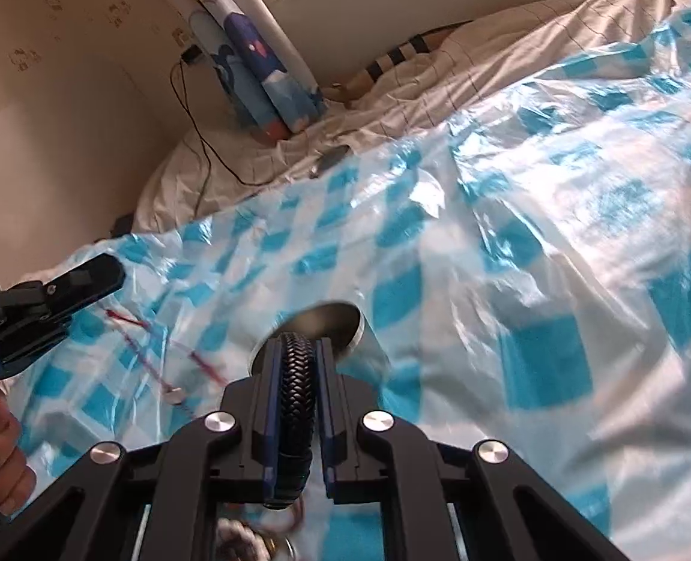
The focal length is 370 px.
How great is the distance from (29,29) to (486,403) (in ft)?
5.024

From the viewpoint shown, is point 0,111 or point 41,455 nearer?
point 41,455

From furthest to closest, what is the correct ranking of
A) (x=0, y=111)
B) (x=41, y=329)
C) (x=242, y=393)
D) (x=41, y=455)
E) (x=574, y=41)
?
(x=0, y=111) > (x=574, y=41) > (x=41, y=455) > (x=41, y=329) > (x=242, y=393)

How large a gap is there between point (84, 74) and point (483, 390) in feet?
4.645

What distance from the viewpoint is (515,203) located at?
1.012 ft

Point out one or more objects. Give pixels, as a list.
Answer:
- thin red cord [116, 316]
- black braided bracelet [291, 411]

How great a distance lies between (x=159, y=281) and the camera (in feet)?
2.026

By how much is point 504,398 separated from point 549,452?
0.147 ft

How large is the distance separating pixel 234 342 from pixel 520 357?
28.6 centimetres

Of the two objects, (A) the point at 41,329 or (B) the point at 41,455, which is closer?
(A) the point at 41,329

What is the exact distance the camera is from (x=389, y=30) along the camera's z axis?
882 millimetres

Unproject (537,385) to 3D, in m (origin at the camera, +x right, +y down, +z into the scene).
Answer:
(0.113, 0.061, 0.189)

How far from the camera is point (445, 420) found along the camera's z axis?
0.671 ft

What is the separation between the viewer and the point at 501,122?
16.78 inches

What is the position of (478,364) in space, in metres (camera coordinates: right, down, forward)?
(0.085, 0.053, 0.218)

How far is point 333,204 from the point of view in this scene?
0.567 m

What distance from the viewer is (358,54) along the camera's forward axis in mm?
938

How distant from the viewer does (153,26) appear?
943mm
